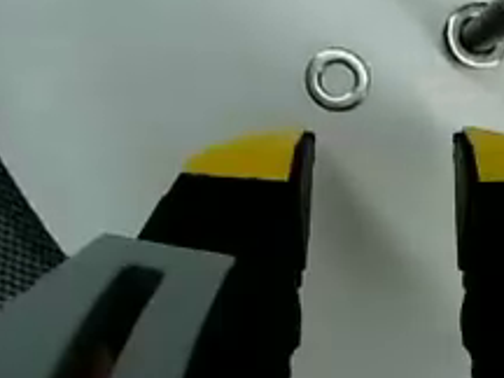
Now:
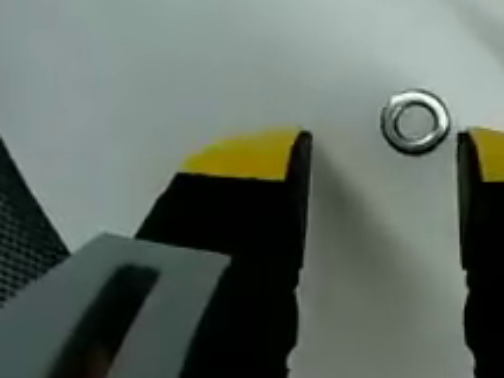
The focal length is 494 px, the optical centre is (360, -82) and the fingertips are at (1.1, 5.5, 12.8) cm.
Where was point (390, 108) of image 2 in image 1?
[314, 65]
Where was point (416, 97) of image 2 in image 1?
[337, 54]
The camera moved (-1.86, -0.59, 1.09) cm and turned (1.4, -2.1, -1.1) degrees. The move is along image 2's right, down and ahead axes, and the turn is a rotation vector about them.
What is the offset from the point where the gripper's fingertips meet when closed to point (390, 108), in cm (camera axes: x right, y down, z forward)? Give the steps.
In image 1: (314, 65)
Lens distortion: noticeable, but triangulation still works here
With the camera's turn undone = (314, 65) rotated by (-1.4, 2.1, 1.1) degrees = (329, 77)
Parallax in x = 329 - 390 = -61 px
Pixels from centre = 329 - 360 = -31 px
Depth = (focal length * move right - pixels from centre * move ahead) / parallax = (494 * (-1.86) - (-31) * 1.09) / (-61) = (-918.84 - (-33.79)) / (-61) = -885.05 / (-61) = 14.5 cm
Right of the camera ~ 0.9 cm
Down from the camera ~ 5.9 cm
Offset = (right, down, depth) - fingertips = (0.9, 5.9, 14.5) - (1.1, 5.5, 12.8) = (-0.2, 0.4, 1.7) cm
Between the fingers? no
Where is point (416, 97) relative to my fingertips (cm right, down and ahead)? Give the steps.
In image 1: (337, 54)
Lens distortion: small
With the camera's turn undone = (337, 54) rotated by (-1.4, 2.1, 1.1) degrees = (352, 67)
Parallax in x = 352 - 416 = -64 px
Pixels from centre = 352 - 360 = -8 px
Depth = (focal length * move right - pixels from centre * move ahead) / parallax = (494 * (-1.86) - (-8) * 1.09) / (-64) = (-918.84 - (-8.72)) / (-64) = -910.12 / (-64) = 14.2 cm
Right of the camera ~ 1.7 cm
Down from the camera ~ 5.4 cm
Offset = (right, down, depth) - fingertips = (1.7, 5.4, 14.2) - (1.1, 5.5, 12.8) = (0.6, -0.1, 1.4) cm
Between the fingers? maybe
